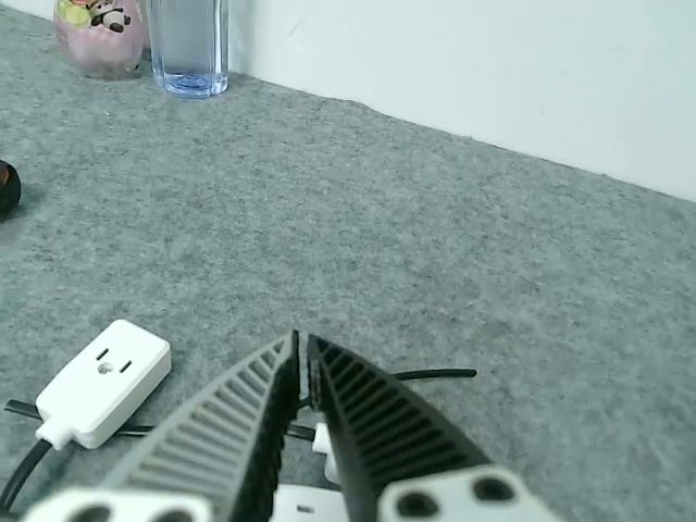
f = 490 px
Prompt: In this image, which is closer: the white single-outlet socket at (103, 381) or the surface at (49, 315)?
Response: It looks like the white single-outlet socket at (103, 381) is nearer.

